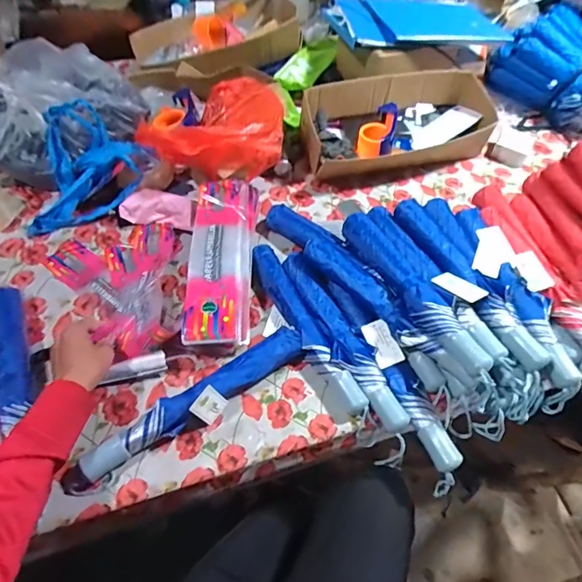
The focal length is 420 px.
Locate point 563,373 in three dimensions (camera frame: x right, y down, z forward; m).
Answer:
(0.390, 0.118, 0.606)

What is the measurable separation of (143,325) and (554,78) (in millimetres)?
1100

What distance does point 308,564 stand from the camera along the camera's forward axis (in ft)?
1.856

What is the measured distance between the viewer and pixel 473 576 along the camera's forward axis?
1.138 m

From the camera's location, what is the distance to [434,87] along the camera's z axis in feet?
3.286

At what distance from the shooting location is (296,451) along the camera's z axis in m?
0.593

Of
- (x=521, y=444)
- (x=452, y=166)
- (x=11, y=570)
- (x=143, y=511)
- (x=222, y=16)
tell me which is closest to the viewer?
(x=11, y=570)

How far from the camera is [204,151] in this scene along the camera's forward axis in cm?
78.5

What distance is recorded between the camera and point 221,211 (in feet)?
2.565

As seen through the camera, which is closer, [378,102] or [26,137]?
[26,137]

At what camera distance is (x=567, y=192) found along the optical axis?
731 mm

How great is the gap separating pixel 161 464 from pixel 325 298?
34.5cm

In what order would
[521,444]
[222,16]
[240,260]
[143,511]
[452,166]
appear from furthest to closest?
[521,444] → [222,16] → [452,166] → [240,260] → [143,511]

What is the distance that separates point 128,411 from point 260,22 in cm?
100.3

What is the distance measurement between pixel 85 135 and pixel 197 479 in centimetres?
67.4

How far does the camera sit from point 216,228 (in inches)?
28.85

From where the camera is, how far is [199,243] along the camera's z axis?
71.9cm

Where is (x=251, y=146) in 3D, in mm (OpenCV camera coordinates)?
(-77, -281, 823)

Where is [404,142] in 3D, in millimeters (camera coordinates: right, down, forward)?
(257, -335, 954)

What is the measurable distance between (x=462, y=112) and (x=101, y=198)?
83.6 centimetres

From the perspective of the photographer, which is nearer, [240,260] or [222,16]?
[240,260]

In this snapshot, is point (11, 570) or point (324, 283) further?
point (324, 283)

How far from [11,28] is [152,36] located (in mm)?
409
